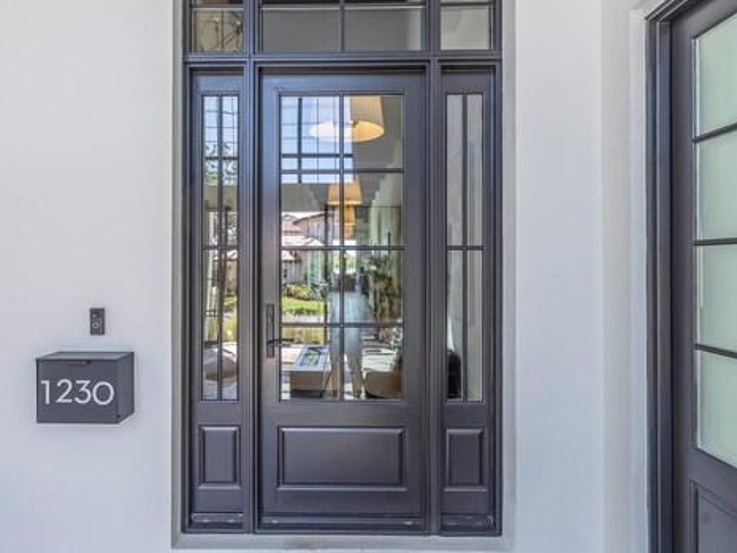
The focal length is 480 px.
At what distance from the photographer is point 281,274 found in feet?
7.02

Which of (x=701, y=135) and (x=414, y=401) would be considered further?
(x=414, y=401)

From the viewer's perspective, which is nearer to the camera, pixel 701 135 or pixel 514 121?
pixel 701 135

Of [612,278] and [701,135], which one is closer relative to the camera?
[701,135]

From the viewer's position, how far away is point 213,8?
2.09 metres

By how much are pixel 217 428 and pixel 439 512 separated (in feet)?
3.40

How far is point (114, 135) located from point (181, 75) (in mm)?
390

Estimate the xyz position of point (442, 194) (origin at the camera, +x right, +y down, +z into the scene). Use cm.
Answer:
(32, -36, 213)

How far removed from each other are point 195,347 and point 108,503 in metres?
0.73

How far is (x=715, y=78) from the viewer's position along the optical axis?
164 cm

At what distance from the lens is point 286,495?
84.2 inches

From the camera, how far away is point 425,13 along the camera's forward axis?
2.12 m

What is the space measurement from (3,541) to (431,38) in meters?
2.83

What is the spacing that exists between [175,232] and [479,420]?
1.55 metres

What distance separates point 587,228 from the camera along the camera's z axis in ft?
6.87

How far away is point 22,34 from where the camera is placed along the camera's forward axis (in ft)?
6.39

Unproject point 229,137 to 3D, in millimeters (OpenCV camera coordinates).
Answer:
(-626, -623, 2109)

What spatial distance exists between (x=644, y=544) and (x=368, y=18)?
7.79ft

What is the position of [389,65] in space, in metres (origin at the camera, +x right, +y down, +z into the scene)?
(0.08, -0.92, 2.12)

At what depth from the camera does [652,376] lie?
73.2 inches

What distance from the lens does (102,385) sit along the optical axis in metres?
1.87
